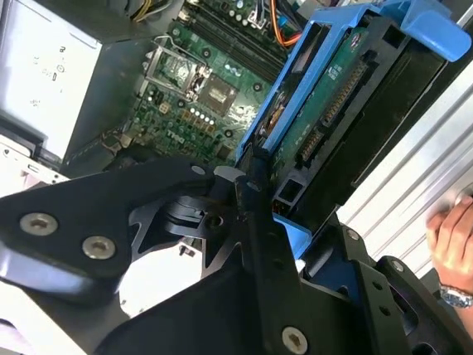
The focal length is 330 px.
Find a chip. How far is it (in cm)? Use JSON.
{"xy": [218, 95], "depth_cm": 43.0}
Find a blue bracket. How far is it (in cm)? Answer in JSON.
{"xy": [424, 20], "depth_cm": 9.4}
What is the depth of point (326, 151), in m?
0.12
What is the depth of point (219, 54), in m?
0.41
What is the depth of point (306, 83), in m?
0.14
